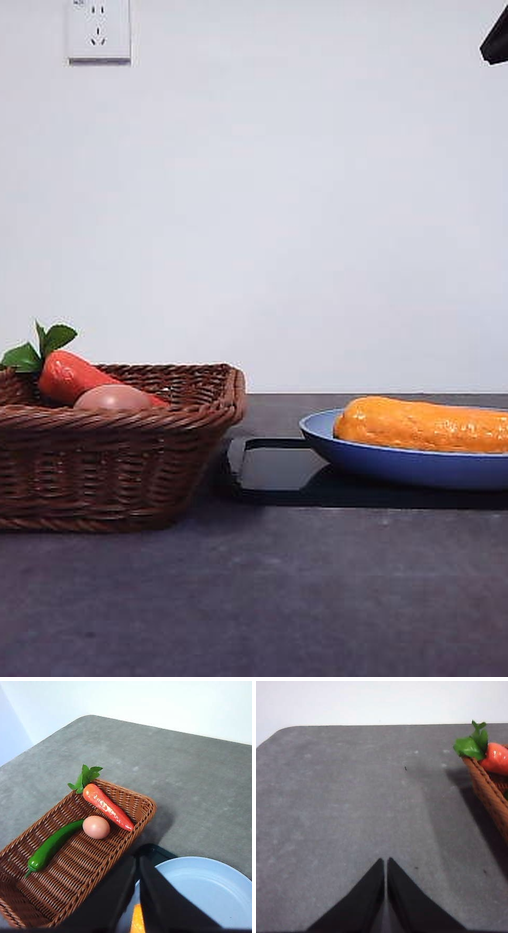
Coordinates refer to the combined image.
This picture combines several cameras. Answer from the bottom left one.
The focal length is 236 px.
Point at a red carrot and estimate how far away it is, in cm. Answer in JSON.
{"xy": [107, 806], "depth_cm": 46.6}
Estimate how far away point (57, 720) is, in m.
1.11
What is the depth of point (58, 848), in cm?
45.4
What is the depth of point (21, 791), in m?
0.66
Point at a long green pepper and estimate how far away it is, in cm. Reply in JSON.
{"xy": [52, 845], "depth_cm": 44.0}
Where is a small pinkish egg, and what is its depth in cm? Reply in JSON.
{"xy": [96, 827], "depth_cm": 43.8}
